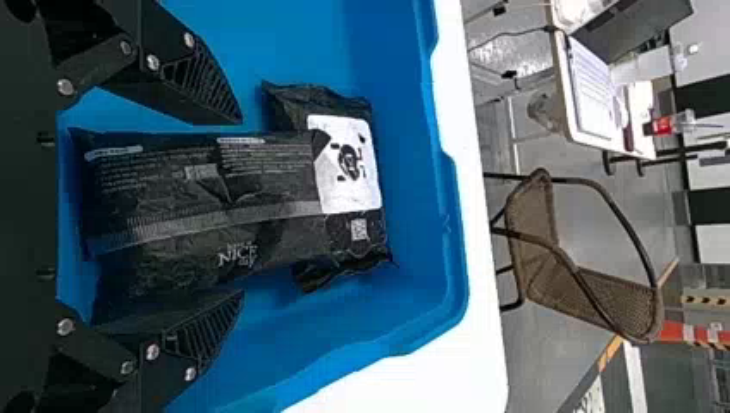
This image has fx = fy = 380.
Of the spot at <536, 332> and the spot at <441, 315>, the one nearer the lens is the spot at <441, 315>.
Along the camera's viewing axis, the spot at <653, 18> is 96.9 centimetres out.
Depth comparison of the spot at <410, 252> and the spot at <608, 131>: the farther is the spot at <608, 131>.
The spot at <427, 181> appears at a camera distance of 27.4 centimetres.
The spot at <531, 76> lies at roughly 104.6 centimetres from the camera.
